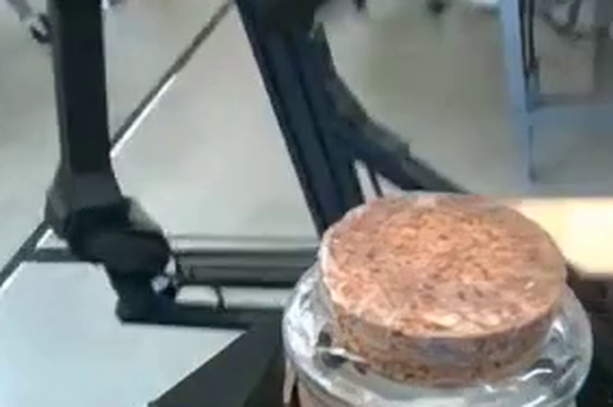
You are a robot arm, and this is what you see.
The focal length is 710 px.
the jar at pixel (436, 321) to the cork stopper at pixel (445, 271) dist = 0.9 centimetres.
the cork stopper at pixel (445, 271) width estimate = 2.7 centimetres.
